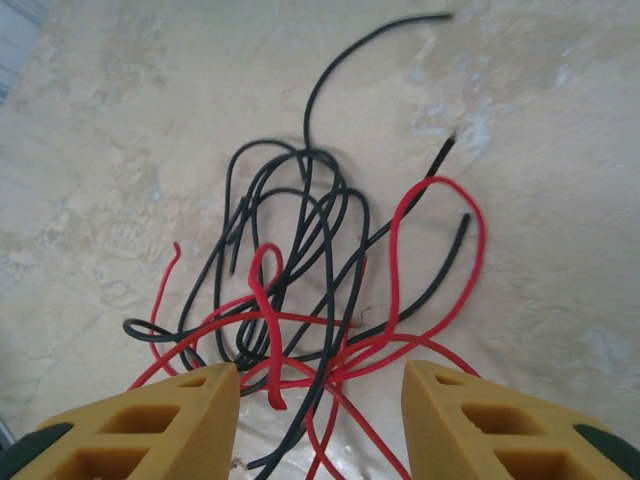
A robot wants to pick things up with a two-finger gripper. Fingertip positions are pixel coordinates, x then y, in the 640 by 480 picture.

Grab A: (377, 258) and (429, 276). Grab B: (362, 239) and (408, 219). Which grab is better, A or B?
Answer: A

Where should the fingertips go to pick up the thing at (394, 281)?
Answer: [[373, 270], [427, 276]]

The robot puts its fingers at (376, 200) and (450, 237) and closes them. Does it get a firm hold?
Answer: Yes

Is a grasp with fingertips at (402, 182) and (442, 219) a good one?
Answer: Yes

